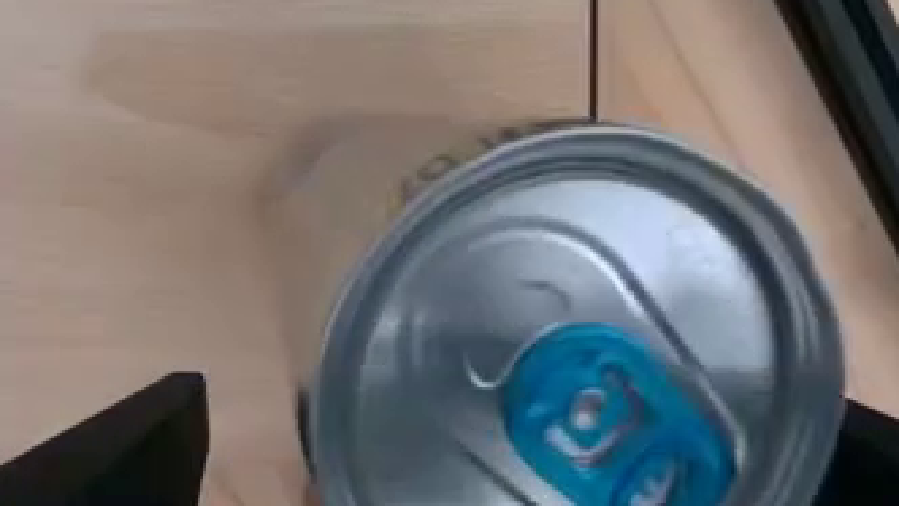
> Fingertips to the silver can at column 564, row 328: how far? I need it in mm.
The silver can at column 564, row 328 is 29 millimetres away.
